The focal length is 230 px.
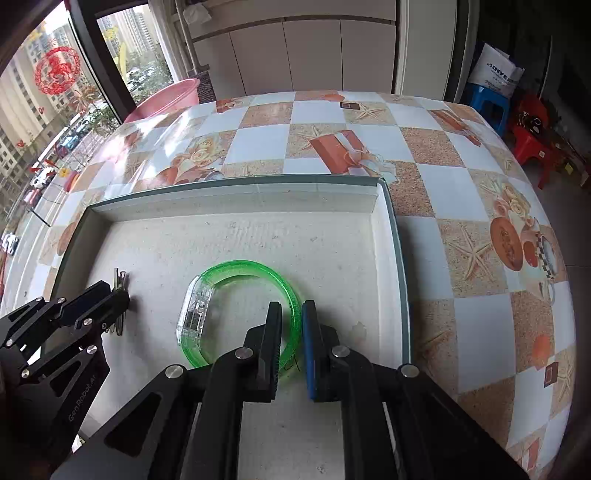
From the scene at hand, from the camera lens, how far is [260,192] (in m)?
0.15

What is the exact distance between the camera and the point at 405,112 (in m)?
0.23

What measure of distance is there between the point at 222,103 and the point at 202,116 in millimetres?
43

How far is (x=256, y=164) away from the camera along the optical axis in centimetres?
20.4

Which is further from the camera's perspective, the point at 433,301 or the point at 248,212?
the point at 248,212

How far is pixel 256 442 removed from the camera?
0.10 metres

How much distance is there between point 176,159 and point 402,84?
120.7 centimetres

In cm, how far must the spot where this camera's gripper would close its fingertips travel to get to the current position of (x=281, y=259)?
3.8

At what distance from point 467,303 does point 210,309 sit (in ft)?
0.58

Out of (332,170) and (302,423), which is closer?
(302,423)

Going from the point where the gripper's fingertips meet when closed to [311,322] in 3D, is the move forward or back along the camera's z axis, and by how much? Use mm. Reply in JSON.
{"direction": "back", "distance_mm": 33}

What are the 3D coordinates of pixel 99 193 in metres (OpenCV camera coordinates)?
(-0.269, -0.083, 0.230)

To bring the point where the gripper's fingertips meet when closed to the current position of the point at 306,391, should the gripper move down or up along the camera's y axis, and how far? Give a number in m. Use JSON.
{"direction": "down", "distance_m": 0.041}

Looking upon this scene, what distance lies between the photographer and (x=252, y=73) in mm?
992

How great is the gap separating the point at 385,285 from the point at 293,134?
182 millimetres

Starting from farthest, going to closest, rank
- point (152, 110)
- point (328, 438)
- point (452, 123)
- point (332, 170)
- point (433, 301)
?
point (152, 110)
point (452, 123)
point (332, 170)
point (433, 301)
point (328, 438)

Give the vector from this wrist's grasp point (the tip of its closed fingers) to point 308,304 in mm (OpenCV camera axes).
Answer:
(9, -9, -14)

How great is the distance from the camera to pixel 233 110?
0.27 metres

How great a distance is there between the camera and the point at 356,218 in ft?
0.52

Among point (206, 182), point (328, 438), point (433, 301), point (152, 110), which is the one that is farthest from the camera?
point (152, 110)

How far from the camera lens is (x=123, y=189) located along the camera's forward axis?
0.23m

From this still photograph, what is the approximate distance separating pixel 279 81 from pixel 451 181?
1282 mm

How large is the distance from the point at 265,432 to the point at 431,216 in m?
0.19

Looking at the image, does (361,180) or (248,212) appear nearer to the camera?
(361,180)

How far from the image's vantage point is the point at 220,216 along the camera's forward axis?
17.5cm

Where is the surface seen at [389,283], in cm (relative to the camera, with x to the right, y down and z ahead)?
(5.6, 1.7, 11.8)

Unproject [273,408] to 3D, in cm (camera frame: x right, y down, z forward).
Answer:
(-0.9, 8.8, 10.5)
